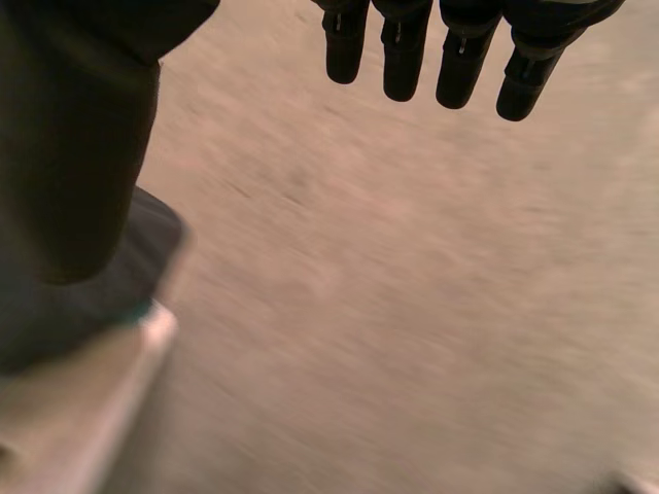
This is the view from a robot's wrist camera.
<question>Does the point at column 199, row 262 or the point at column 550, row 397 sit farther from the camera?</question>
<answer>point at column 550, row 397</answer>
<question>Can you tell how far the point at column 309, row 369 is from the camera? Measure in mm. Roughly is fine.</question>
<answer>690</answer>
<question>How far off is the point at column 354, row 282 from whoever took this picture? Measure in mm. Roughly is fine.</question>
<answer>668</answer>
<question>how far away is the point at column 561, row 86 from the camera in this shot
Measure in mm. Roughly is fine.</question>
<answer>652</answer>
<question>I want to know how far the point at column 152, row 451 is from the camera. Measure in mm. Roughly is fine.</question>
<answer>677</answer>
